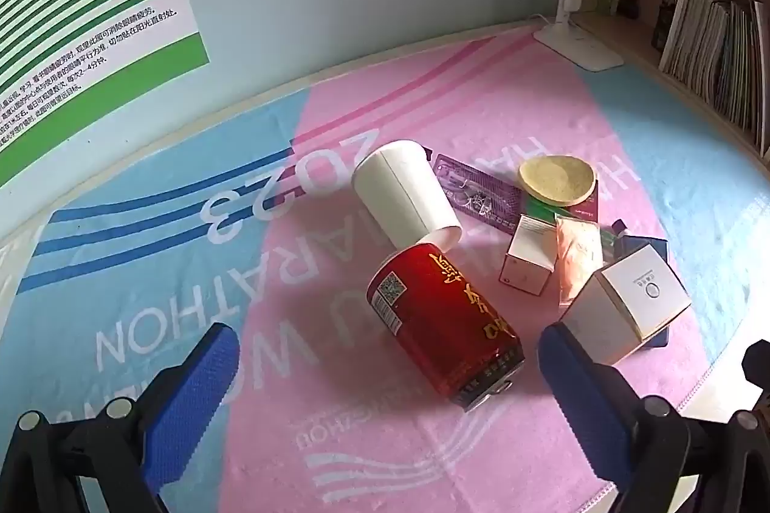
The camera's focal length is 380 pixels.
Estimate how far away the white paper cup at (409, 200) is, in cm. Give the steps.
Actual size ≈ 6.0 cm
Opposite edges: (374, 218), (440, 186)
Size in the image = √((440 - 374)² + (218 - 186)²) = 73 px
Depth = focal length × actual size / size in the image = 380 × 6.0 / 73 = 31.2 cm
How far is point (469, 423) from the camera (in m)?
0.234
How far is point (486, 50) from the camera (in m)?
0.540
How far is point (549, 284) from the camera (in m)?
0.292
